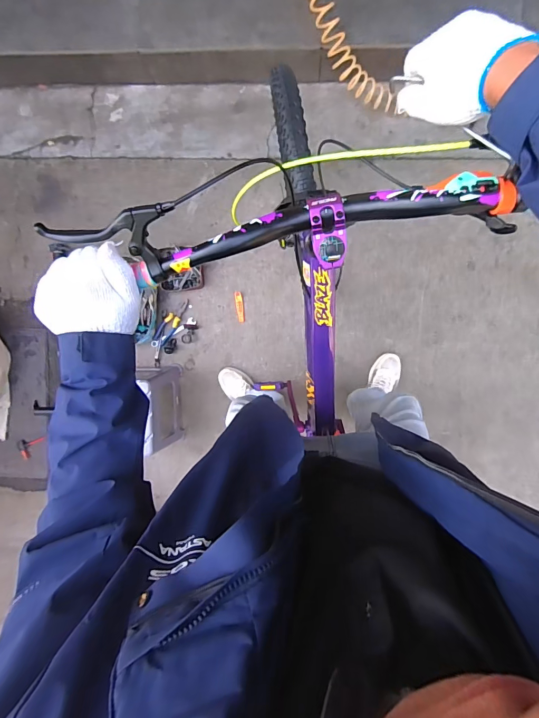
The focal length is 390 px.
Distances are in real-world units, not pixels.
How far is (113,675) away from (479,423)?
4.570ft

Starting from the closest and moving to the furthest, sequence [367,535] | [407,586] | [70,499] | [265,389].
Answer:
[407,586]
[367,535]
[70,499]
[265,389]

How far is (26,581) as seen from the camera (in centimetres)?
35.2

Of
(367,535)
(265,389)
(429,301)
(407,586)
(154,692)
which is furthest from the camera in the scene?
(429,301)

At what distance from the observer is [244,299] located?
1397 mm

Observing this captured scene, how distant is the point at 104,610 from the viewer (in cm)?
27.0

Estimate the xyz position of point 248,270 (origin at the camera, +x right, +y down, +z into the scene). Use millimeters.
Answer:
(-77, -319, 1390)

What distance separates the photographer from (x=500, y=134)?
0.349 m

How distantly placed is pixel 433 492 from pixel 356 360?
3.609 feet

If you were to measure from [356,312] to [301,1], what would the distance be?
3.231 ft

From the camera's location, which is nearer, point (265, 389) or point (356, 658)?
point (356, 658)

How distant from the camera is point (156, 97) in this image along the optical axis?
1.361 metres

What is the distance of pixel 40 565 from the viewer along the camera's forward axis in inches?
13.97

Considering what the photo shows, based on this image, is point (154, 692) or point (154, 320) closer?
point (154, 692)

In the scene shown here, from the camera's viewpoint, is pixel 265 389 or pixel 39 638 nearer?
pixel 39 638

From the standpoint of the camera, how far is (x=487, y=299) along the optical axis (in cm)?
133.5

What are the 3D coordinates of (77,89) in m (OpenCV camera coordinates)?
(-0.680, -0.955, 1.365)

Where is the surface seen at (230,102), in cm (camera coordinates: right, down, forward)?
(-13.5, -89.6, 134.2)

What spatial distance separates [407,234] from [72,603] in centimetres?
137.2

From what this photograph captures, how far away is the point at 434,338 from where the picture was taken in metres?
1.368

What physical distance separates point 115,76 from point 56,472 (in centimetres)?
145.2

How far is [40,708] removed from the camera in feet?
0.710

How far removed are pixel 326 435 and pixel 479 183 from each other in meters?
0.524
